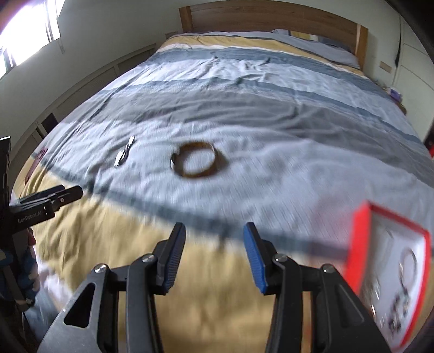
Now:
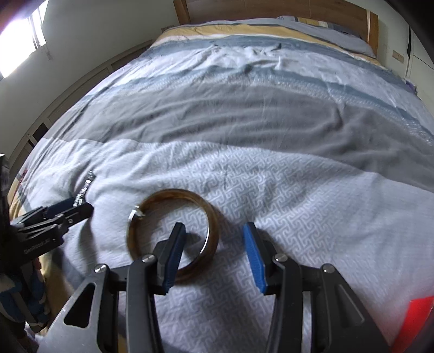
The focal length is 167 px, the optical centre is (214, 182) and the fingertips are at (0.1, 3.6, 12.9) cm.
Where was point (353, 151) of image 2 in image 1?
[296, 129]
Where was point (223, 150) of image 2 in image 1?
[221, 126]
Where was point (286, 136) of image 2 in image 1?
[256, 121]
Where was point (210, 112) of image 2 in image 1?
[213, 108]
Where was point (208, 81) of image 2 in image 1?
[211, 89]
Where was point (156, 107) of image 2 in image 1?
[177, 103]
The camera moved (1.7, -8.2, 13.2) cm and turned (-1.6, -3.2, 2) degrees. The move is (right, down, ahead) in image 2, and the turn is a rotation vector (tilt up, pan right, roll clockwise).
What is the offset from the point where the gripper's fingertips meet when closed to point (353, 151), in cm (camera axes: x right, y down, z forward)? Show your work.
Same point in image 1: (296, 129)
Lens distortion: too large to triangulate
Depth ≈ 13.7 cm
Right of the camera ≈ 15.6 cm
Down from the camera ≈ -3.5 cm
Offset = (right, down, depth) - fingertips = (15.6, -3.5, 13.7) - (0.1, 3.6, 12.9) = (15.5, -7.1, 0.8) cm
Between the fingers? no
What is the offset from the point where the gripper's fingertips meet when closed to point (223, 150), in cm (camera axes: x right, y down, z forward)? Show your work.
Same point in image 1: (221, 126)
Lens distortion: too large to triangulate
Depth ≈ 16.3 cm
Right of the camera = (x - centre x) * depth / focal length = (223 - 214) * 16.3 / 167 = 0.9 cm
Down from the camera = (y - centre y) * depth / focal length = (150 - 182) * 16.3 / 167 = -3.1 cm
Offset = (right, down, depth) - fingertips = (0.9, -3.1, 16.3) - (0.1, 3.6, 12.9) = (0.8, -6.7, 3.4) cm
Between the fingers? no
